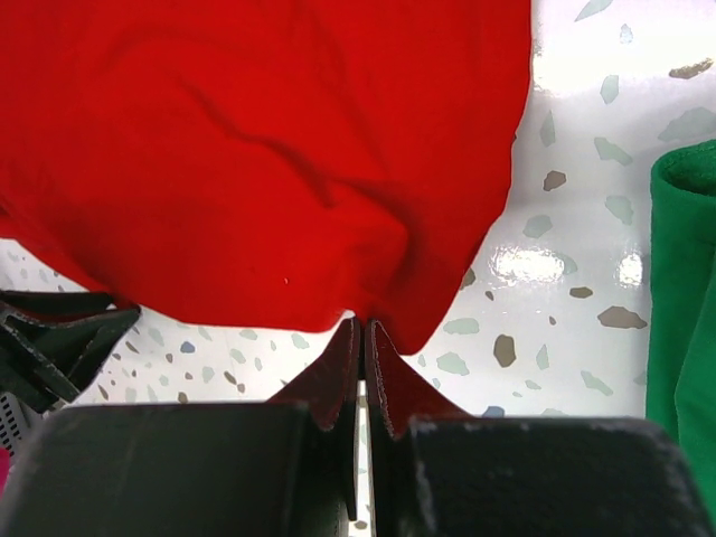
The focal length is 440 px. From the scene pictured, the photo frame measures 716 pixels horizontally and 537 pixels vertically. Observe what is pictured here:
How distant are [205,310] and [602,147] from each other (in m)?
0.29

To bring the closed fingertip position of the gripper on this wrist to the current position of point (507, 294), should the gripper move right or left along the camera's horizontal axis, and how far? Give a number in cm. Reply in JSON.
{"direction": "right", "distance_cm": 7.7}

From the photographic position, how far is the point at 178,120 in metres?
0.29

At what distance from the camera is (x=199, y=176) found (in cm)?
29.5

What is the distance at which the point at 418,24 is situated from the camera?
20.8 cm

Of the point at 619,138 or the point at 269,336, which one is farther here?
the point at 269,336

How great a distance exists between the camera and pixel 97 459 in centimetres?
3.2

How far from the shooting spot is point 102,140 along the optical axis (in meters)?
0.32

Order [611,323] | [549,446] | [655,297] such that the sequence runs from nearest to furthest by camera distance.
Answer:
[549,446] < [655,297] < [611,323]

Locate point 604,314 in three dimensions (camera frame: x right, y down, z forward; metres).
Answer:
(0.119, 0.020, 0.219)

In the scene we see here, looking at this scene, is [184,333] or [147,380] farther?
[147,380]

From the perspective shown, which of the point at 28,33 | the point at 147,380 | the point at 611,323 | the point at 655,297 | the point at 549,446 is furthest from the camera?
the point at 147,380

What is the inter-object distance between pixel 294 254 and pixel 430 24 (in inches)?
5.97

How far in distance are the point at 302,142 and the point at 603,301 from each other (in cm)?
18.3

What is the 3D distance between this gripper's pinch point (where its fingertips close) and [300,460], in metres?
0.11

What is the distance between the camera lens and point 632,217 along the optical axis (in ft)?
0.65

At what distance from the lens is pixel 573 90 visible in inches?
7.60

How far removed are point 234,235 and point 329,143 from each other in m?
0.10

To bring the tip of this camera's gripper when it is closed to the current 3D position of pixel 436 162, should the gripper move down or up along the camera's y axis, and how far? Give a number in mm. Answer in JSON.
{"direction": "up", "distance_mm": 76}

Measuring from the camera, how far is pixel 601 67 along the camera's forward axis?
0.611ft

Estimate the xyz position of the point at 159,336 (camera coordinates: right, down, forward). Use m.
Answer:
(-0.184, 0.054, 0.388)

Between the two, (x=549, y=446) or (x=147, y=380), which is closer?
(x=549, y=446)

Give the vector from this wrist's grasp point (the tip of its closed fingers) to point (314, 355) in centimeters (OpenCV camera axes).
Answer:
(-3.6, 3.9, 16.4)

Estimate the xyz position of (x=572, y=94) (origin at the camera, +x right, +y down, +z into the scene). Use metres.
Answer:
(0.091, -0.081, 0.194)

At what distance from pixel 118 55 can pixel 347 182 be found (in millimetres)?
186

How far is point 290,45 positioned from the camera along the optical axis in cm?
23.9

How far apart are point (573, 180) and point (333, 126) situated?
12.8 cm
